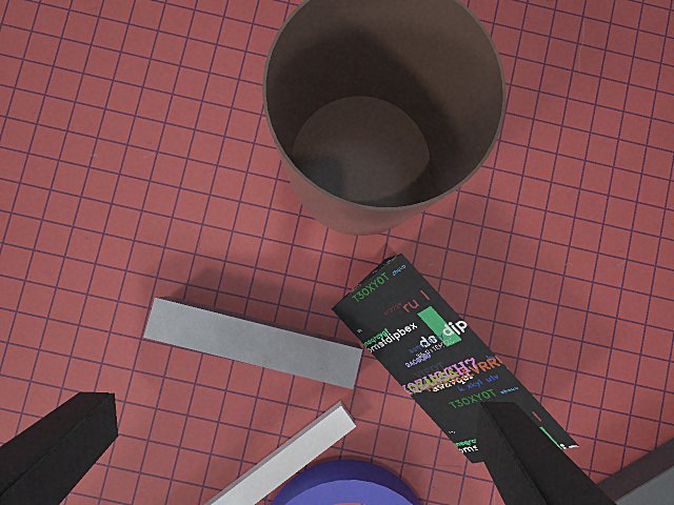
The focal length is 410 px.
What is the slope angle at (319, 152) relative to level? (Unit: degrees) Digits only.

0

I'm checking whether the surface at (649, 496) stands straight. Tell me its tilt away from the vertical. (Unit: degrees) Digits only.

90

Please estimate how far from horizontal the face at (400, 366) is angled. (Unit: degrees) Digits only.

50

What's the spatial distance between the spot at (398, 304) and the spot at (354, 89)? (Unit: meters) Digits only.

0.12

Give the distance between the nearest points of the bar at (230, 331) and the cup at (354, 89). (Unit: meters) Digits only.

0.06

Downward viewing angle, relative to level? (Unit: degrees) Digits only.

86

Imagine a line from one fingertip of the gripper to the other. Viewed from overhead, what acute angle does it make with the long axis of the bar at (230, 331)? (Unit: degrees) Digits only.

13

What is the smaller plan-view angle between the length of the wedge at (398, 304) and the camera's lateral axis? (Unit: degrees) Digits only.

48

